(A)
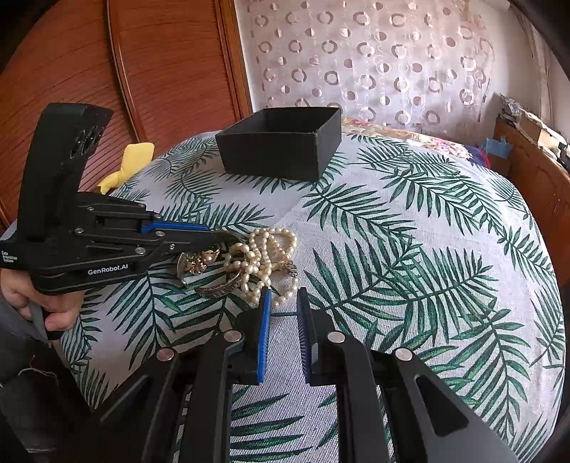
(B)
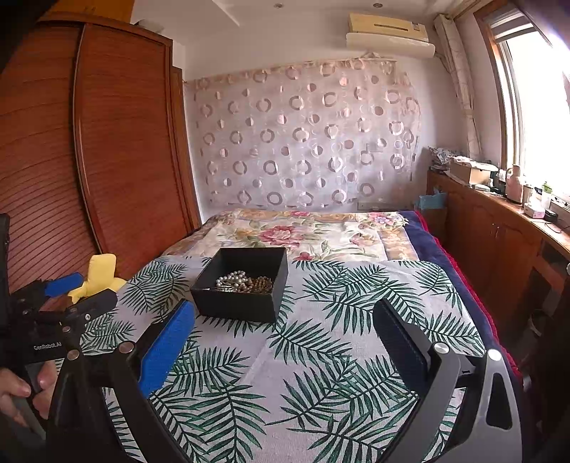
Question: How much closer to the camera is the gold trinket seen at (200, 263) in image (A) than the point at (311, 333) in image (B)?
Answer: 11.3 cm

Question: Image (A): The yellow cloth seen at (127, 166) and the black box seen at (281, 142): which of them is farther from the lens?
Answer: the yellow cloth

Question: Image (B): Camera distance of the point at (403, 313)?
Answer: 28.0 cm

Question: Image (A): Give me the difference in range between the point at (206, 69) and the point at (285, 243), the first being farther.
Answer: 72.4 cm

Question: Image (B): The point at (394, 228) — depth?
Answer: 118.1 cm

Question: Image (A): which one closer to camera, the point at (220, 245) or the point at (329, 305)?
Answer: the point at (329, 305)

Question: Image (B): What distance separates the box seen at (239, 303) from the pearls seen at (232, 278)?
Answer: 9.9 cm

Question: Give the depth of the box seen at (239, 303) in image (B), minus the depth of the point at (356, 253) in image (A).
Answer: 13.4 cm

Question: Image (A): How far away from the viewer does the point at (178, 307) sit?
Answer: 14.3 cm

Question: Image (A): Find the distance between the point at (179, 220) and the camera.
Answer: 21.9 cm

